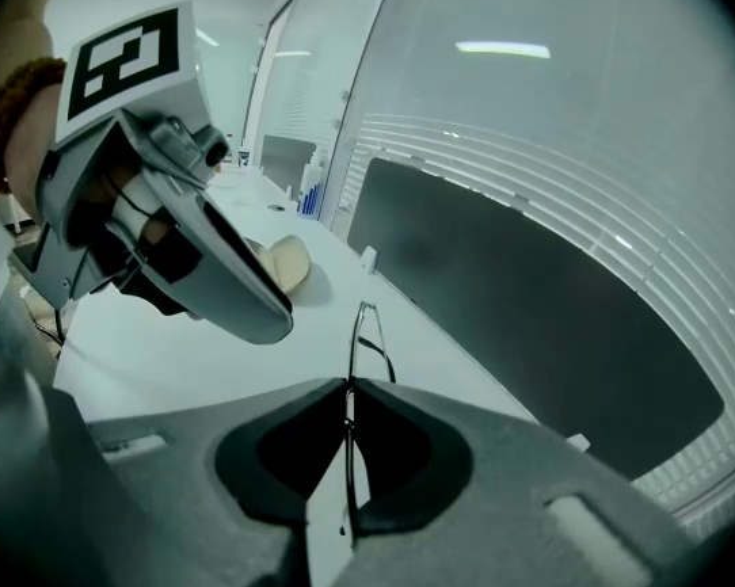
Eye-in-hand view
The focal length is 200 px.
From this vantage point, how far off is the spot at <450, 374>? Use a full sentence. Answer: The distance between the camera and the spot at <450, 374> comes out to 31.5 cm.
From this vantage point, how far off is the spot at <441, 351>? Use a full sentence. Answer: The distance between the camera and the spot at <441, 351> comes out to 35.1 cm.
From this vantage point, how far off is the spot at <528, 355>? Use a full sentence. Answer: The distance between the camera and the spot at <528, 355> comes out to 27.6 cm.
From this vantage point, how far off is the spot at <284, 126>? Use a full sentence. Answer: The distance between the camera and the spot at <284, 126> comes out to 84.8 cm.
